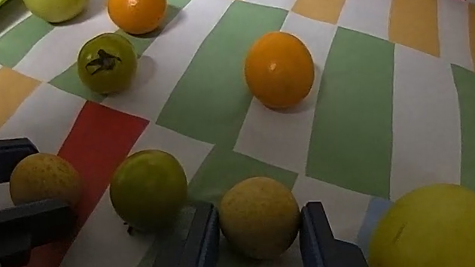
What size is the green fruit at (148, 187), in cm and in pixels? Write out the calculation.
Physical span ≈ 2.9 cm
Endpoints: (148, 149), (148, 233)
Span in the image = 233 - 149 = 84 px
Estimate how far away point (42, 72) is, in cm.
17.7
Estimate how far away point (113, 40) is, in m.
0.16
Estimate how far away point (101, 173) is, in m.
0.14
